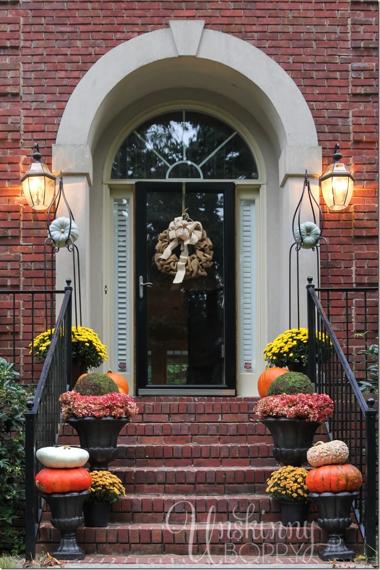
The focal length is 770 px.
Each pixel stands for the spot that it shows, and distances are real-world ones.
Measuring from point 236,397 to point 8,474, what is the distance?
251 centimetres

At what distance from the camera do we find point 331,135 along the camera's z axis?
725cm

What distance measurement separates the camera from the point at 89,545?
4750mm

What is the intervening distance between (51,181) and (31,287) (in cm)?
99

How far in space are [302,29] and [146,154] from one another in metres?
1.94

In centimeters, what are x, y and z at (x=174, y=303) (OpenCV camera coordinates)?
(-15, 19, 764)

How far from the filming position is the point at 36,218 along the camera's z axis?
713 centimetres

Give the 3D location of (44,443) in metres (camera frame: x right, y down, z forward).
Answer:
(-0.96, 1.05, 5.06)

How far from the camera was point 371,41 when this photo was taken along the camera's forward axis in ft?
24.0

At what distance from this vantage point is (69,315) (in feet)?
20.1

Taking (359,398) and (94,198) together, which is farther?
(94,198)

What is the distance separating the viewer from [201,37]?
7.23 meters

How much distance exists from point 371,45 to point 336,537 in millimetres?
4721

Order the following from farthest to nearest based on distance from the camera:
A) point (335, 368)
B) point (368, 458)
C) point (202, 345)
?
1. point (202, 345)
2. point (335, 368)
3. point (368, 458)

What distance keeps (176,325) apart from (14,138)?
2374mm

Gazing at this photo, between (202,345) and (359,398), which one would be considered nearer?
(359,398)

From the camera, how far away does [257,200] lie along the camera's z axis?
7809 mm

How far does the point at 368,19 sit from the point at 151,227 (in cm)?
289

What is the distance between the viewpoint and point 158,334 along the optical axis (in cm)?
759

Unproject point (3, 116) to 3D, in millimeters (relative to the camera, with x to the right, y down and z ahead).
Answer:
(-1756, -1587, 7219)

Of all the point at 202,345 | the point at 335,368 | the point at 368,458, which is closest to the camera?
the point at 368,458

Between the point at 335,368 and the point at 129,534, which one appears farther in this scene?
the point at 335,368

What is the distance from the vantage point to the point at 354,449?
16.5ft
